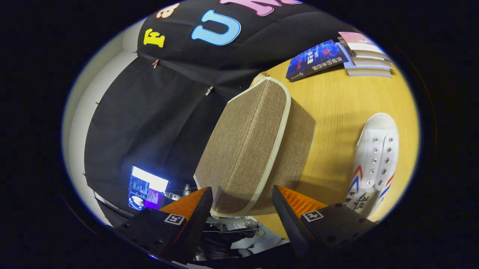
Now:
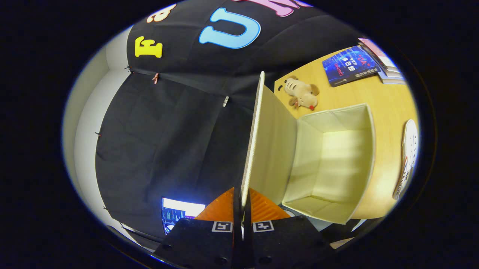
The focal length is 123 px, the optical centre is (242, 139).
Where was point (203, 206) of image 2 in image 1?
[166, 182]
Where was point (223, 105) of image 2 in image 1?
[206, 94]
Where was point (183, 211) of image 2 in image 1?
[148, 183]
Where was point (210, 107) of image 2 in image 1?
[194, 93]
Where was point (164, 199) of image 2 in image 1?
[134, 167]
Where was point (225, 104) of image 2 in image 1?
[208, 93]
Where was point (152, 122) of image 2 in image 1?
[142, 100]
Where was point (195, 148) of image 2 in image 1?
[171, 127]
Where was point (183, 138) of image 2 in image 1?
[163, 117]
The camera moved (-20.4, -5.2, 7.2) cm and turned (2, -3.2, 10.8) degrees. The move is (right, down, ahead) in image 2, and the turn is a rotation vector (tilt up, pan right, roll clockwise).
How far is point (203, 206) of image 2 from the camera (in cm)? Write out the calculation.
In image 1: (166, 182)
Lens distortion: too large to triangulate
Depth by eye ≈ 74.7 cm
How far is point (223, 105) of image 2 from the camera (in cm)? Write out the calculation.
In image 1: (206, 94)
Lens distortion: too large to triangulate
Depth by eye ≈ 103.5 cm
